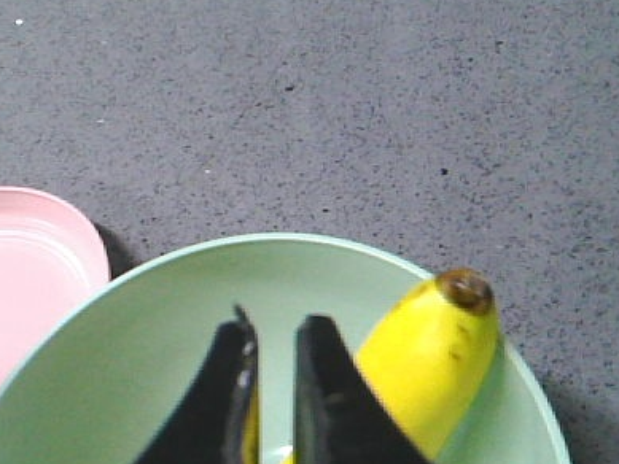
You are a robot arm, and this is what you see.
### Is the point at (487, 62) nearer to the point the photo was taken from than the point at (147, 323)? Answer yes or no.
No

### Is the point at (239, 150) nearer to the point the photo was taken from than the point at (260, 242)? Answer yes or no.
No

### Is the point at (264, 54) nearer to the point the photo was taken from than the point at (417, 337)? Answer yes or no.
No

